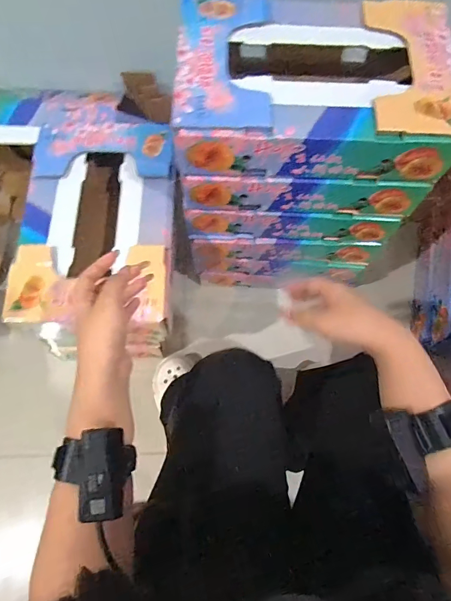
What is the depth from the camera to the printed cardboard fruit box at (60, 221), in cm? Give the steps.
Edges: (49, 121), (48, 322)
Real span across the view ≈ 36.2 cm
Apparent span = √((49 - 48)² + (322 - 121)²) = 201 px
Focal length ≈ 390 px
Distance from the camera = focal length · real span / apparent span = 390 · 36.2 / 201 = 70.2 cm
